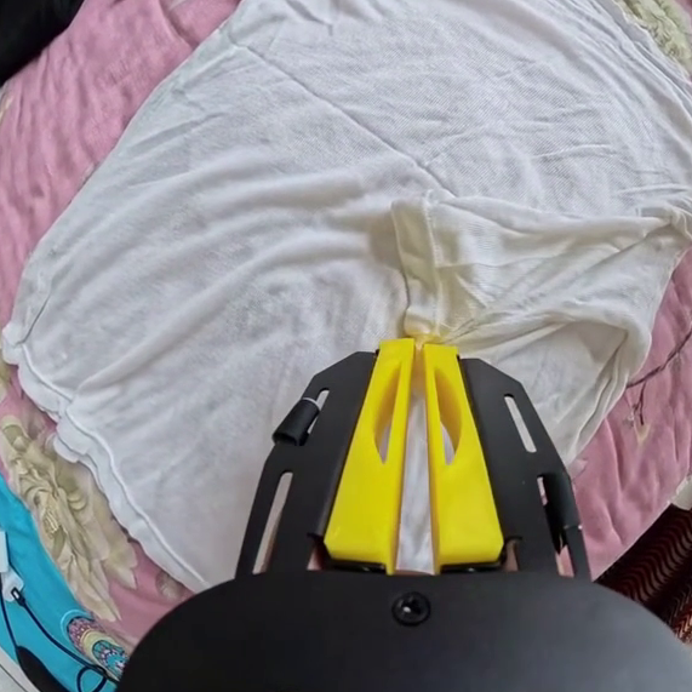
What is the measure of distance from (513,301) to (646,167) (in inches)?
6.99

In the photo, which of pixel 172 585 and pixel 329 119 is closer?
pixel 329 119

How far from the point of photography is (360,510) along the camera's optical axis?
69 mm

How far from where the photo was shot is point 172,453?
205 mm

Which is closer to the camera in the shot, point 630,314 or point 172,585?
point 630,314

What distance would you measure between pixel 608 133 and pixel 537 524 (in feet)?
0.93

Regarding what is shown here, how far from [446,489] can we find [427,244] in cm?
14.0

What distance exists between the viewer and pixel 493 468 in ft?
0.23

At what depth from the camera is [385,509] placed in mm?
69

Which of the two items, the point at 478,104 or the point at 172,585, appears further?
the point at 172,585

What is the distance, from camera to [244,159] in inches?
7.31

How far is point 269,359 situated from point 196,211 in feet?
0.33

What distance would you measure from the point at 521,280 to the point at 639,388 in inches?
5.30

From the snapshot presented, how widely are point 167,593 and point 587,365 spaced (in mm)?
351

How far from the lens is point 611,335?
174 mm

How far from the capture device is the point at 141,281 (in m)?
0.20

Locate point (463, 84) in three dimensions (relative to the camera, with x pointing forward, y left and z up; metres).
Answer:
(0.180, -0.070, 0.179)

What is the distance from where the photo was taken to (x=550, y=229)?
179 millimetres

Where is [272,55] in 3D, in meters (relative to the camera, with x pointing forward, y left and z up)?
(0.179, 0.061, 0.190)

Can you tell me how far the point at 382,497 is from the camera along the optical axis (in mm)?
71

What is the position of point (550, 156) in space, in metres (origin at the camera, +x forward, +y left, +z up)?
(0.181, -0.133, 0.131)
